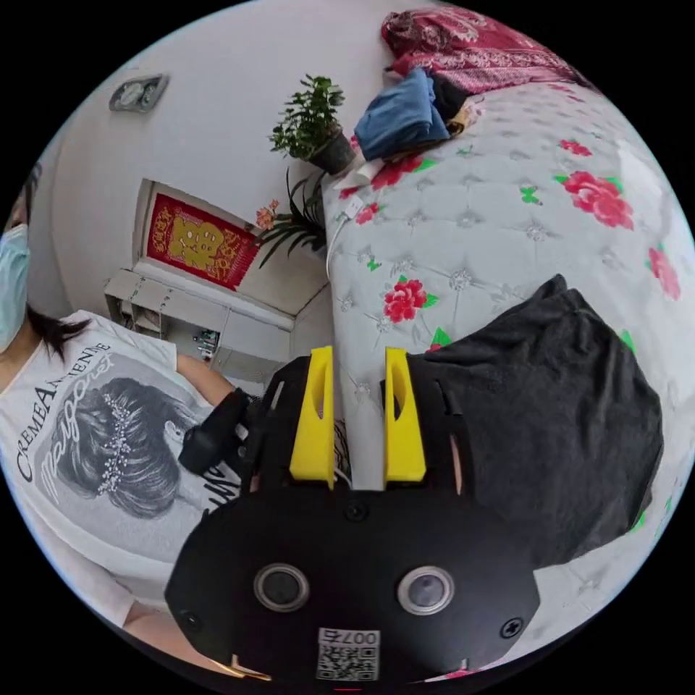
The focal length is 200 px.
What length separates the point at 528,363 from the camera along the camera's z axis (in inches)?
5.68

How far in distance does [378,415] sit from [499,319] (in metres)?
0.183

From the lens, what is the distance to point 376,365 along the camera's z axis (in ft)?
0.926

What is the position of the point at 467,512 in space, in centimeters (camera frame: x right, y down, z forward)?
(3.3, 4.3, 4.1)

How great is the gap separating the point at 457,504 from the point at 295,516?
4.5 centimetres

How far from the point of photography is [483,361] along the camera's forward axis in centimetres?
17.9

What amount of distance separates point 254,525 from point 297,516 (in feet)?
0.041

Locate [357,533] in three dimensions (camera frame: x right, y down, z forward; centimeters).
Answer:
(0.2, 4.5, 4.0)

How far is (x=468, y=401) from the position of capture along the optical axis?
0.176m

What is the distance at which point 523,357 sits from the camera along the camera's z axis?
0.485 ft

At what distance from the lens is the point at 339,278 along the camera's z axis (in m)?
0.413

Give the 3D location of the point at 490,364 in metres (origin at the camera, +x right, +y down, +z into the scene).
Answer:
(0.139, 0.008, 0.171)

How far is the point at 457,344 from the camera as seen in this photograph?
0.200m

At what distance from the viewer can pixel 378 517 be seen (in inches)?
1.69

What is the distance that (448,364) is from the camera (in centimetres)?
20.2
